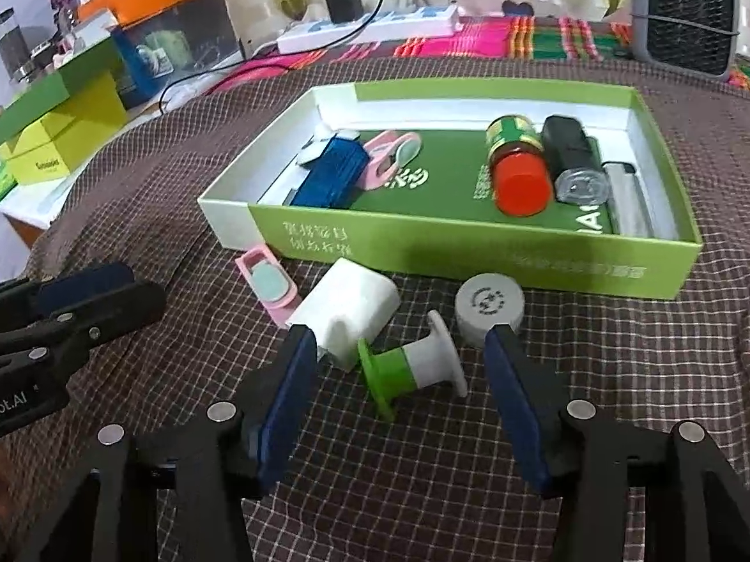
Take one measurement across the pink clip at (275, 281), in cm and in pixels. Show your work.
Real span ~ 1.8 cm
Edges: (255, 296), (287, 273)
Span in the image = sqrt((287 - 255)**2 + (296 - 273)**2) = 39 px
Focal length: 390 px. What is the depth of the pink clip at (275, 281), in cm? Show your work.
Depth = focal length * real span / span in the image = 390 * 1.8 / 39 = 18.0 cm
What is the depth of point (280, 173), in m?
0.260
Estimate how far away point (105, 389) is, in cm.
15.5
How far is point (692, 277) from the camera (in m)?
0.148
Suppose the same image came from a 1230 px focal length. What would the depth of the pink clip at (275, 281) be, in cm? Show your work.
Depth = focal length * real span / span in the image = 1230 * 1.8 / 39 = 56.8 cm
